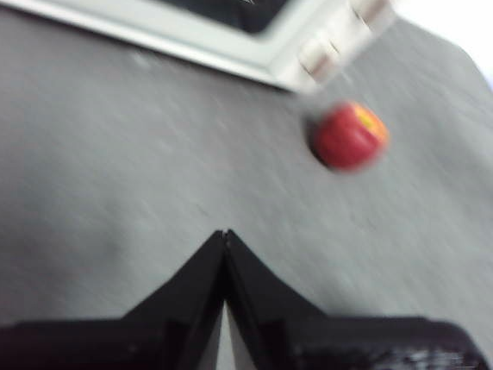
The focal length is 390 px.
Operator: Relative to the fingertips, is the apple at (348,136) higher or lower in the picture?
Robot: higher
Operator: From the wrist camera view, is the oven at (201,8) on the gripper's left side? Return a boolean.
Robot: true
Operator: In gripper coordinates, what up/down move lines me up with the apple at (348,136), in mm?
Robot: 48 mm down
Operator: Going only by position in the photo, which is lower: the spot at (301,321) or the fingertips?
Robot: the spot at (301,321)
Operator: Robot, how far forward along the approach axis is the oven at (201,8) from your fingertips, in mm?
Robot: 273 mm
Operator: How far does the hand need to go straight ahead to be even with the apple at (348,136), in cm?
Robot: 29.5 cm
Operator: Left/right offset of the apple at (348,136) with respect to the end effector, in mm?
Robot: 132 mm right
